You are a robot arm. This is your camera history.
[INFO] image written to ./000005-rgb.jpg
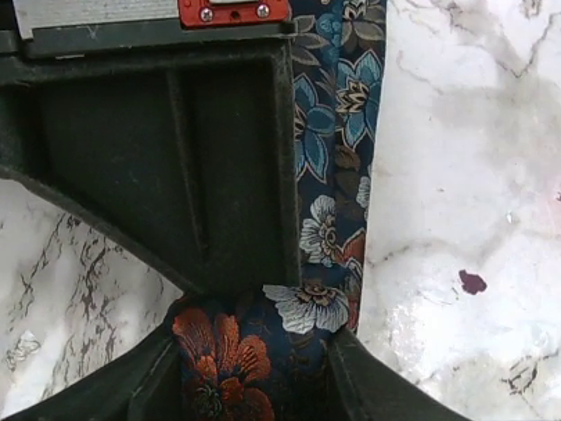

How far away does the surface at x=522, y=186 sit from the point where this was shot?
19.4 centimeters.

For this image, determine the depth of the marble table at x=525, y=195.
19.3 centimeters.

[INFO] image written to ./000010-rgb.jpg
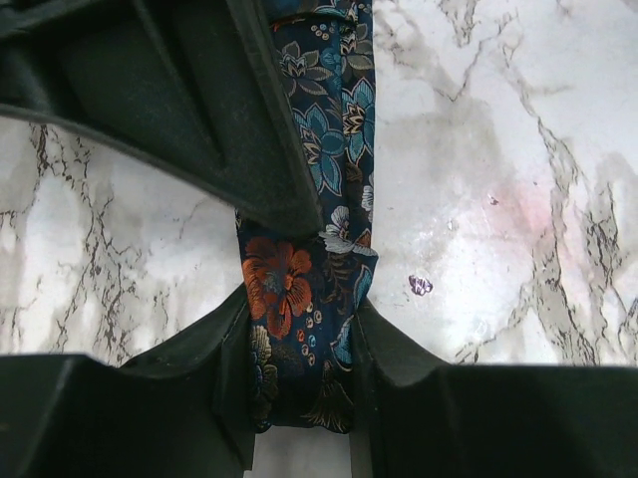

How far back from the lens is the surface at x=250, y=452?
9.3 centimeters.

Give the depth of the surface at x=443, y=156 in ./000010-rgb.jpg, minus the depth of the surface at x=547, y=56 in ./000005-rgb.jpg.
-4.8 centimeters.

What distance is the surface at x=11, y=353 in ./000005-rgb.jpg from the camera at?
15.4 centimeters.

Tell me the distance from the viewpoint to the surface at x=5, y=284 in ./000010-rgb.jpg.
15.5 centimeters.

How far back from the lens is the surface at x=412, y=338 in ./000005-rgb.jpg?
16.8 centimeters.

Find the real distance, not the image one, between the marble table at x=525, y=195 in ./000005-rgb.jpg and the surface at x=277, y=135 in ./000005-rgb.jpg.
11.7 centimeters.

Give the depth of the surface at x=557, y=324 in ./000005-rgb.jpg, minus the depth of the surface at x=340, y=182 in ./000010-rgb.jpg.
3.3 centimeters.

